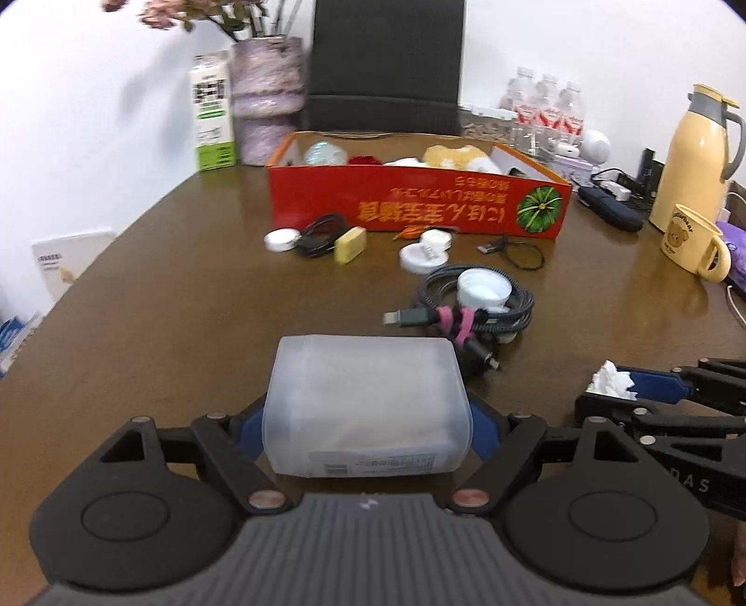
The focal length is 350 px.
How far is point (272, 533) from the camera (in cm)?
4.8
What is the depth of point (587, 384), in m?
0.193
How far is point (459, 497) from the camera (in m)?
0.060
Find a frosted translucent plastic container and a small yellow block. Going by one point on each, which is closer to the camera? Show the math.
Frosted translucent plastic container: at (366, 410), depth ≈ 12.3 cm
Small yellow block: at (351, 244), depth ≈ 28.7 cm
Depths: 12.3 < 28.7
Closer: frosted translucent plastic container
